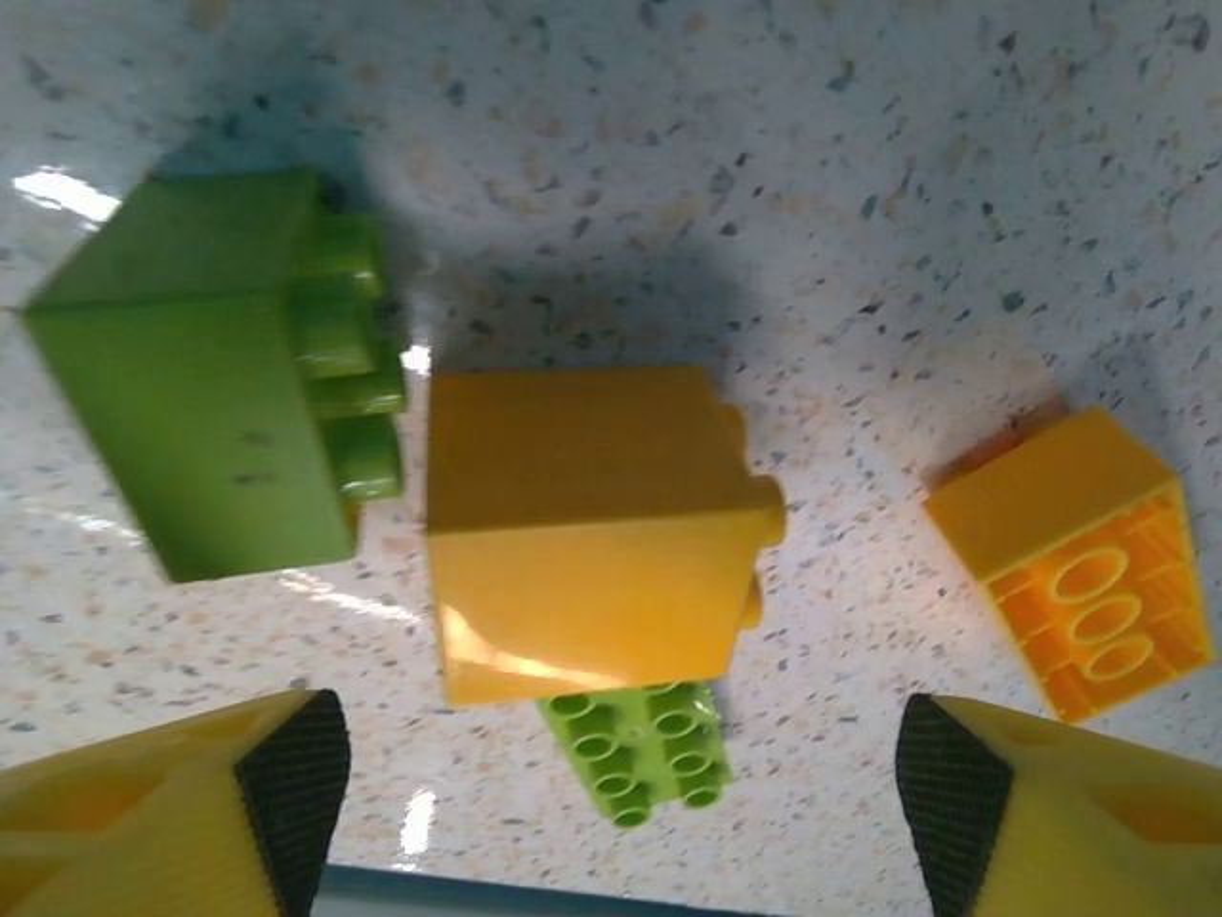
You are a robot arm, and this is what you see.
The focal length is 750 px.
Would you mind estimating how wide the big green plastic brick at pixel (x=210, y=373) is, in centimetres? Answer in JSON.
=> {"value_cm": 3.5}
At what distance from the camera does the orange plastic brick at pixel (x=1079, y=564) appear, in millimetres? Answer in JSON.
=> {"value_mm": 121}
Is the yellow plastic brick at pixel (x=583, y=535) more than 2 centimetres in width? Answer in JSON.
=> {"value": true}
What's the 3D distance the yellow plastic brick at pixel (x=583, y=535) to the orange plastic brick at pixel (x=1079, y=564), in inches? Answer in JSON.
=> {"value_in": 3.5}
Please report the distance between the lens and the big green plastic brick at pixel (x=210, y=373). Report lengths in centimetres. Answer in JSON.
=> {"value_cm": 6.2}
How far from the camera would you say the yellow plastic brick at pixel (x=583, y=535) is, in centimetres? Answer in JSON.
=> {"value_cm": 8.1}
